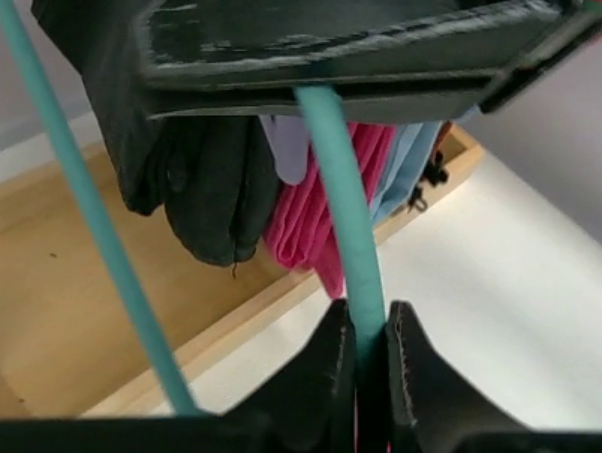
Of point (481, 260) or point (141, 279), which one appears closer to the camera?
point (141, 279)

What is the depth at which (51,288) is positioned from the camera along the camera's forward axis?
0.544 metres

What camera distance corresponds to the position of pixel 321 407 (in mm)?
81

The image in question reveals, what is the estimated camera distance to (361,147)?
36.3 centimetres

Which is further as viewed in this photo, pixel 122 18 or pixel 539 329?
pixel 539 329

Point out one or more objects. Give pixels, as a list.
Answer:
- teal hanger (339, 195)

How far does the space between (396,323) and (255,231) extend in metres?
0.291

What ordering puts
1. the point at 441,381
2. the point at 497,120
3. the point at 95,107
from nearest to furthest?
the point at 441,381
the point at 95,107
the point at 497,120

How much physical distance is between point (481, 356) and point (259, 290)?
23.6 centimetres

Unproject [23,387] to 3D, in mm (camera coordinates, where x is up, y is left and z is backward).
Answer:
(-130, 222, -494)

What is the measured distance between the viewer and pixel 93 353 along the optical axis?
1.701 feet

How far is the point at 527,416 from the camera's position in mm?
556

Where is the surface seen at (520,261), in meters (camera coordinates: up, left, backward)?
(-0.041, -0.258, -0.663)

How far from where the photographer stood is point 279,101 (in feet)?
0.391

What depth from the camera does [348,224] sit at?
0.385ft

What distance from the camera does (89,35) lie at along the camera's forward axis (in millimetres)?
405

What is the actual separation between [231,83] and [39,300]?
19.04 inches

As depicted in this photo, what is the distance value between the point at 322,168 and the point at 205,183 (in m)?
0.266
